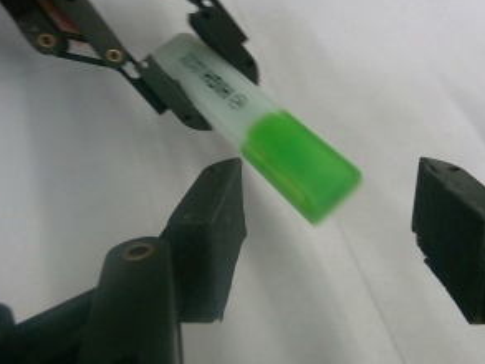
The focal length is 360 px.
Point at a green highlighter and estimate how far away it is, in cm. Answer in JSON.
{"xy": [303, 167], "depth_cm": 12.3}
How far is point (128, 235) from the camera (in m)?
0.190
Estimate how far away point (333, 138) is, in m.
0.220
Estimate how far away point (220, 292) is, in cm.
7.7
